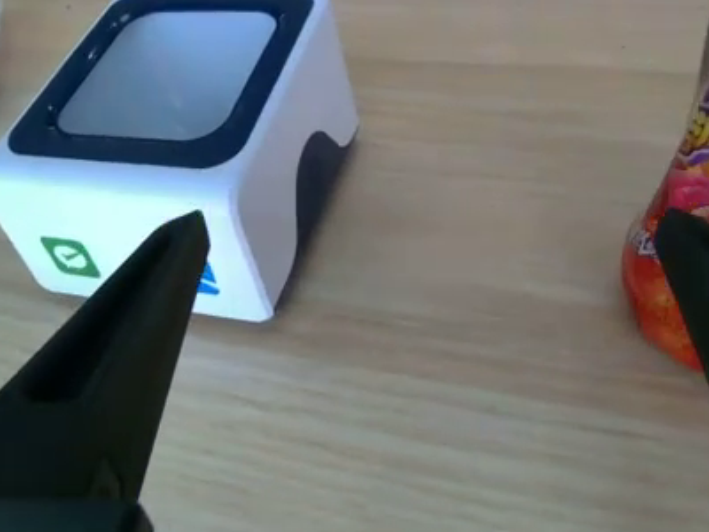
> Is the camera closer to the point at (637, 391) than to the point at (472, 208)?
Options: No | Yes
Yes
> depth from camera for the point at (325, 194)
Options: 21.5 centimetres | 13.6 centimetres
21.5 centimetres
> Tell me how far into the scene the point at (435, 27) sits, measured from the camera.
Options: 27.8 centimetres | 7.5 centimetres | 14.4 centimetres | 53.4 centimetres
27.8 centimetres
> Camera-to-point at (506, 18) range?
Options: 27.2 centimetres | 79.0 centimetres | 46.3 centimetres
27.2 centimetres
